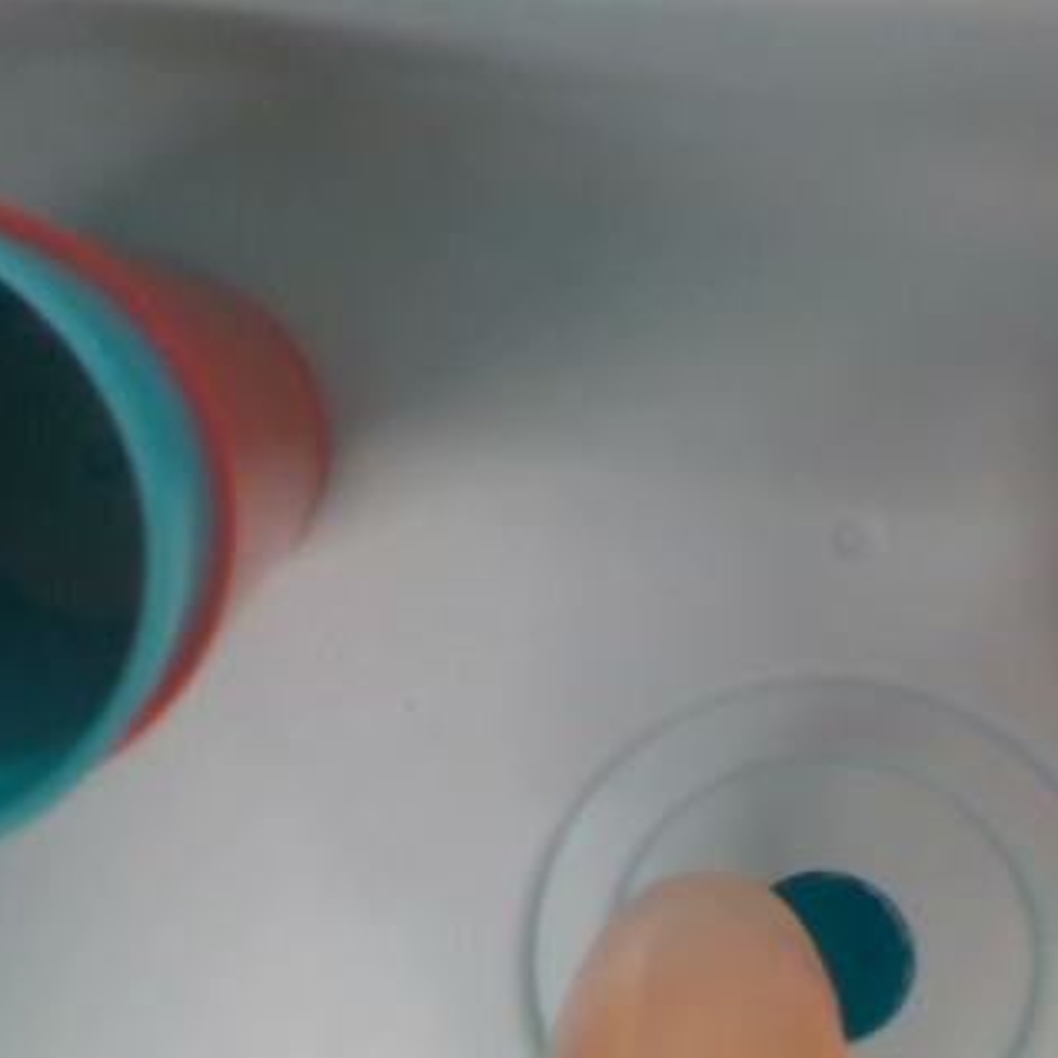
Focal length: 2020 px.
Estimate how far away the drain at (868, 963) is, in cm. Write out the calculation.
Actual size ≈ 1.6 cm
Edge pixels: (824, 874), (894, 1014)
Size in pixels = sqrt((894 - 824)^2 + (1014 - 874)^2) = 157 px
Depth = focal length * actual size / size in pixels = 2020 * 1.6 / 157 = 20.6 cm
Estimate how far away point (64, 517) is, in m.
0.182
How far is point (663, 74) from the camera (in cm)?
18.0
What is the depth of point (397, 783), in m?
0.197
